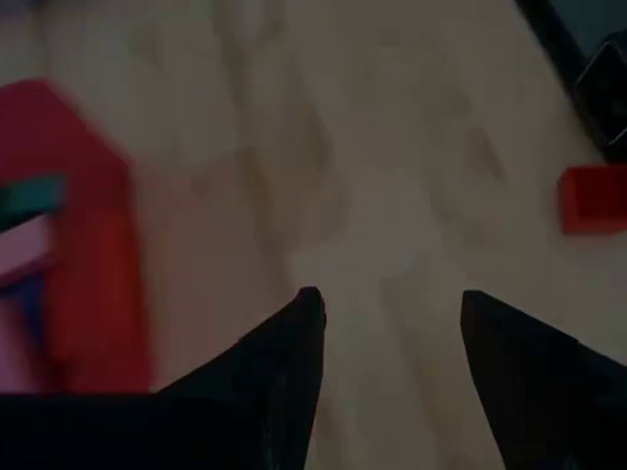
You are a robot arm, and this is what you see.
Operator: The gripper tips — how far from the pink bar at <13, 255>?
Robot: Close to 24.8 centimeters.
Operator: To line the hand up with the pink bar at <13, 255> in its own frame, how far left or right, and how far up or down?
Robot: Shift 21.1 centimeters left and 3.6 centimeters down.
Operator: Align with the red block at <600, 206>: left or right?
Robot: The answer is right.
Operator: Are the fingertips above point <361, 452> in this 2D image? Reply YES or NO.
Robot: YES.
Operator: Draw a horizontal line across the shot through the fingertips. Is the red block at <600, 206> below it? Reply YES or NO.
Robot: NO.
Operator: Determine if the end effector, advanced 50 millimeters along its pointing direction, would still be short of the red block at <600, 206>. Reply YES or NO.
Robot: YES
